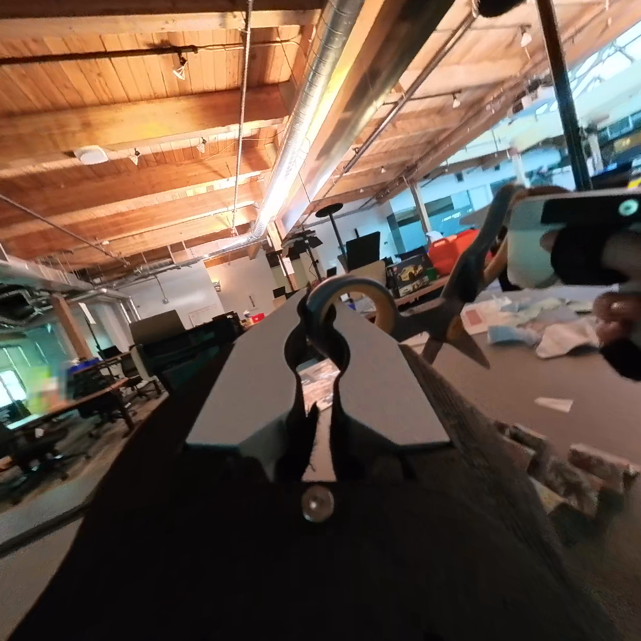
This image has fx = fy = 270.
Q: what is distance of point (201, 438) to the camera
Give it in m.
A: 0.06 metres
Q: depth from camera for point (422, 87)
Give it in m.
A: 4.12 metres
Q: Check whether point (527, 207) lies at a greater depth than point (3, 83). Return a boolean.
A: false
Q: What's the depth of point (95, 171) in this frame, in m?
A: 3.62 metres
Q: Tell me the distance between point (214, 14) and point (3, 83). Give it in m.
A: 1.91 metres
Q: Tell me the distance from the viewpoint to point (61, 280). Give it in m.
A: 4.88 metres
